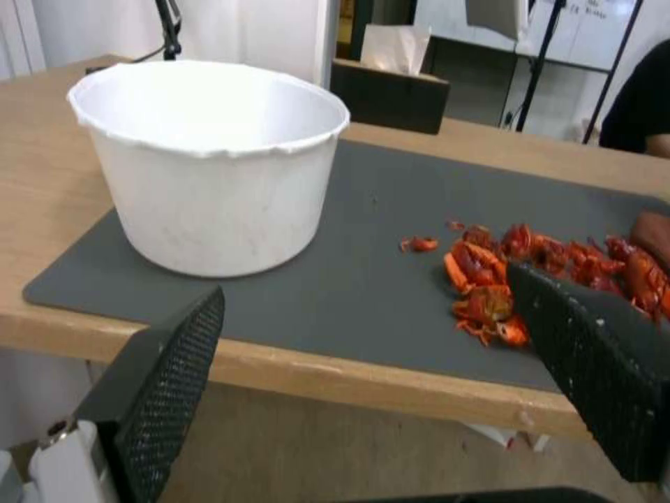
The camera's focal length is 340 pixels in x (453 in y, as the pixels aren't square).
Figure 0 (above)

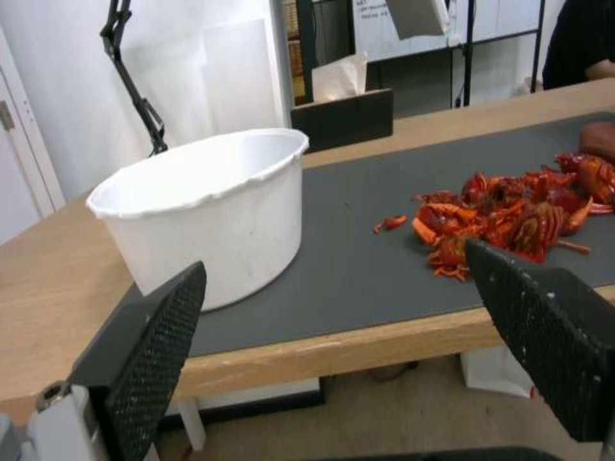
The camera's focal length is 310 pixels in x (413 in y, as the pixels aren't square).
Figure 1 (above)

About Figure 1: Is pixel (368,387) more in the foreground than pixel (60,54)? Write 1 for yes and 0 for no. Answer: 0
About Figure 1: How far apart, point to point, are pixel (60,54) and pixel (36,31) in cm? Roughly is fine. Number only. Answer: 6
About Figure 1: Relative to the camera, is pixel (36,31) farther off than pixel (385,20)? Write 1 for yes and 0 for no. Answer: 0
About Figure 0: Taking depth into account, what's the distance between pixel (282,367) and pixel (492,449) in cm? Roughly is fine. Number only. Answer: 117
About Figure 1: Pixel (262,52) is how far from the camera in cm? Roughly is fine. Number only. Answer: 77
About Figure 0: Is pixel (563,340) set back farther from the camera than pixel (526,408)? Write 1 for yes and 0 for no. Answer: 0
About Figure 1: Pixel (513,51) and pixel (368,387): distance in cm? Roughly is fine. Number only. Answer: 249
